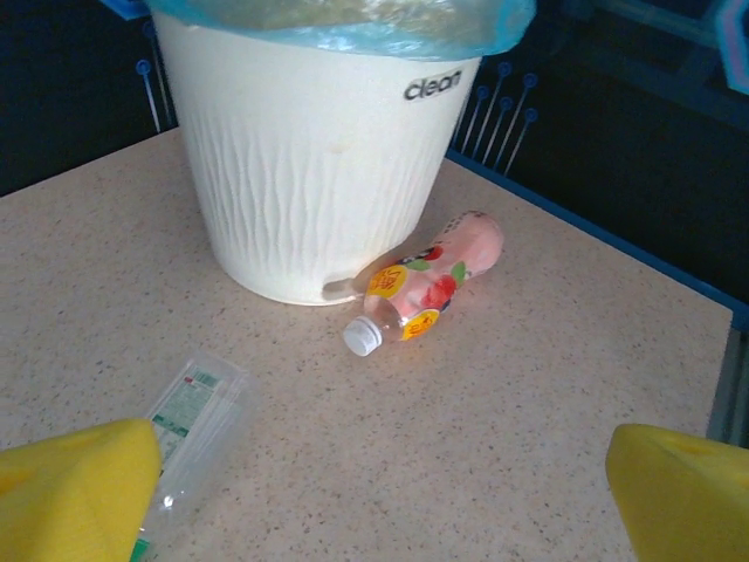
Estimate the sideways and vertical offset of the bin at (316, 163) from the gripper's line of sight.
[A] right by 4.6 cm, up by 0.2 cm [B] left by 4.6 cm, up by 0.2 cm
[B] left by 4.6 cm, up by 0.2 cm
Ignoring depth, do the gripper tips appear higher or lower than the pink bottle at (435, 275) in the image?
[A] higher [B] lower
[B] lower
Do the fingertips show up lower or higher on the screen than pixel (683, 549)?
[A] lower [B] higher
[B] higher
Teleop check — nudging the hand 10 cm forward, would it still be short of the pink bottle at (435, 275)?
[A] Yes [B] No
[A] Yes
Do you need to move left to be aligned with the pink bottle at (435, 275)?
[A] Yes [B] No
[B] No
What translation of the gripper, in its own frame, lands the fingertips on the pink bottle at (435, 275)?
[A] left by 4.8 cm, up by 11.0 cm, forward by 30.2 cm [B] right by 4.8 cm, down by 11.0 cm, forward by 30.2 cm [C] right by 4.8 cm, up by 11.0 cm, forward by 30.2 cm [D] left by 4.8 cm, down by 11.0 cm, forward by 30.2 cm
[B] right by 4.8 cm, down by 11.0 cm, forward by 30.2 cm
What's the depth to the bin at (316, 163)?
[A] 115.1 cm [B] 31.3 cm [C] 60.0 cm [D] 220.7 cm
[B] 31.3 cm
